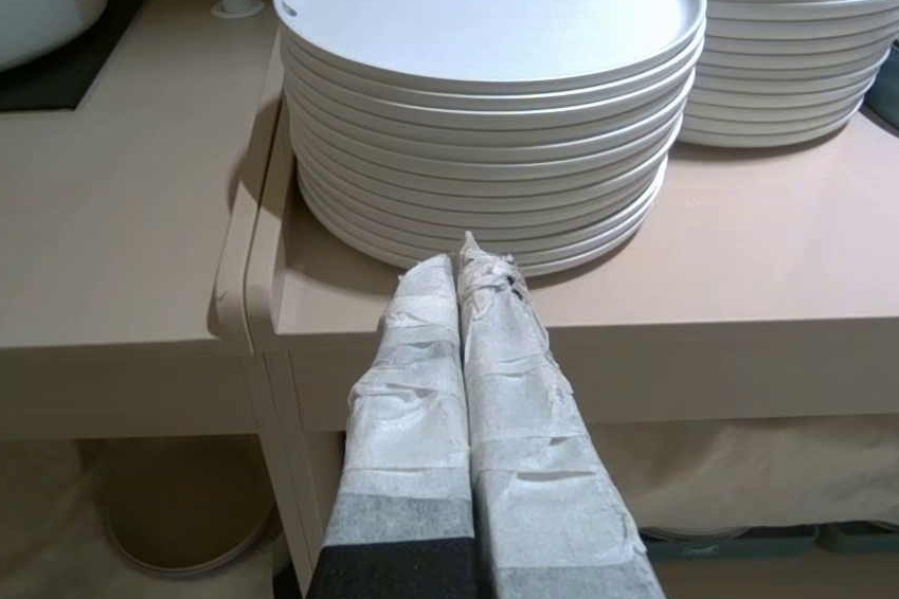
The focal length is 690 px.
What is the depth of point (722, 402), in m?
0.418
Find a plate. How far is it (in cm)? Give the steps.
Pixel: (432, 24)
Endpoints: (276, 10), (704, 10)
Span in the image = 704 - 276 = 428 px
True span ≈ 22.9 cm
Distance from the camera = focal length · true span / span in the image = 690 · 22.9 / 428 = 36.9 cm
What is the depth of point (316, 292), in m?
0.386
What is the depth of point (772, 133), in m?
0.470
